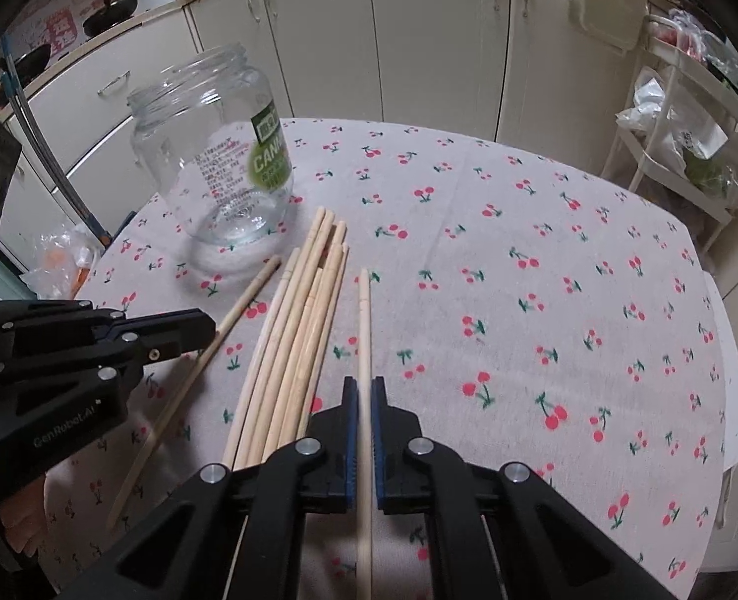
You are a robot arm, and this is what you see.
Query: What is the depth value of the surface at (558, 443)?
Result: Depth: 10.3 cm.
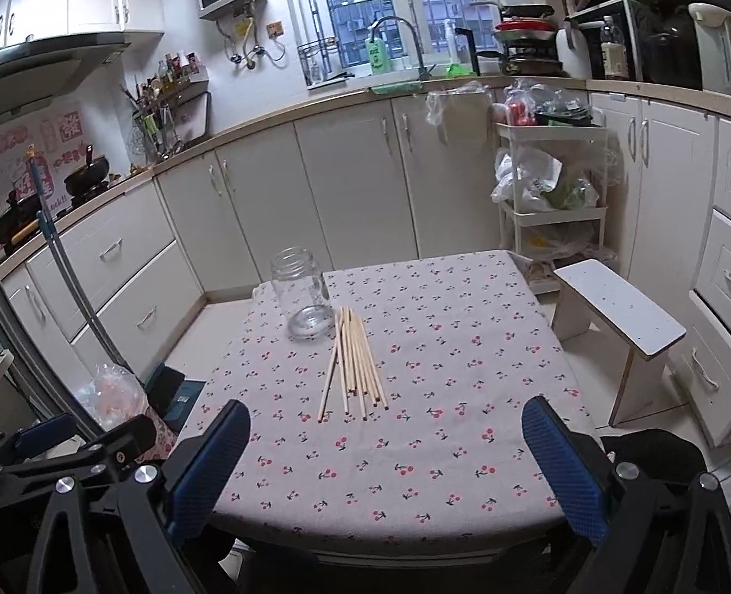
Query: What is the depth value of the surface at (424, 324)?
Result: Depth: 48.6 cm.
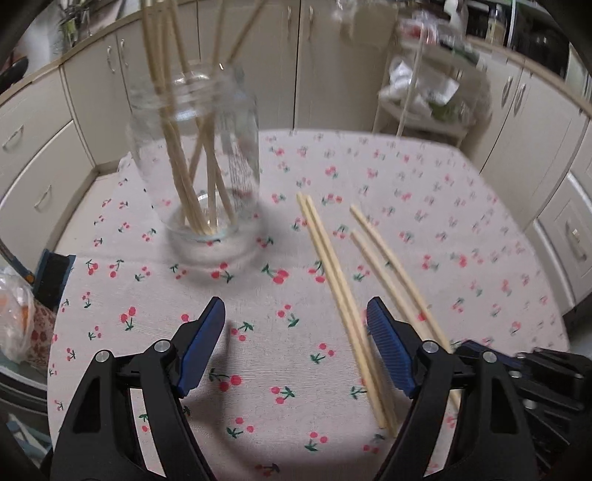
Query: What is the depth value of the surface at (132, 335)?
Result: Depth: 11.1 cm.
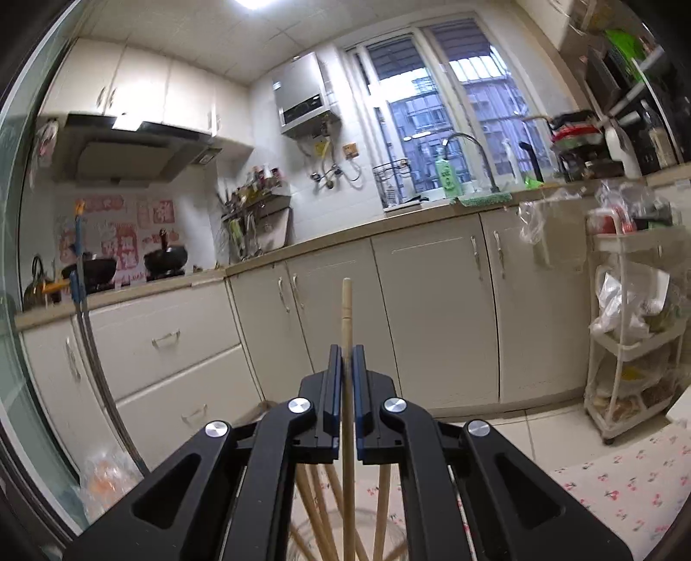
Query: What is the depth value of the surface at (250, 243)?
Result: Depth: 157.9 cm.
